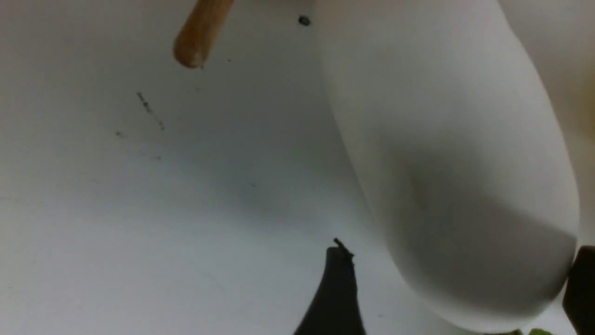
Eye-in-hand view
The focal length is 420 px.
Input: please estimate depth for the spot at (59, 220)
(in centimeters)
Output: Estimated at 13.1 centimeters.
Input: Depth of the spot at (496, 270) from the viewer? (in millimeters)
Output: The depth is 105 millimeters.
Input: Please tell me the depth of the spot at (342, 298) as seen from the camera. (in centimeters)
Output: Its depth is about 9.2 centimeters.
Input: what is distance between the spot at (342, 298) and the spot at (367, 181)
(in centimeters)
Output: Around 4.1 centimeters.
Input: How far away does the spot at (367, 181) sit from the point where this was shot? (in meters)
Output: 0.123 meters from the camera.
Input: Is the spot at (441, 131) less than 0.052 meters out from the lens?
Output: no
